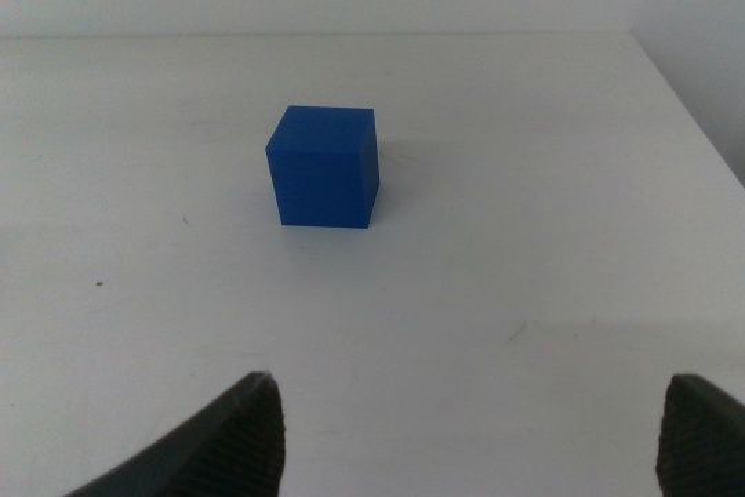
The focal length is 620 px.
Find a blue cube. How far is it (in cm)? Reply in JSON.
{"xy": [323, 142], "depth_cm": 34.0}
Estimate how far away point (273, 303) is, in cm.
32.0
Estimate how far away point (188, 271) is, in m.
0.339
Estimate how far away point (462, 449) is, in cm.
25.3
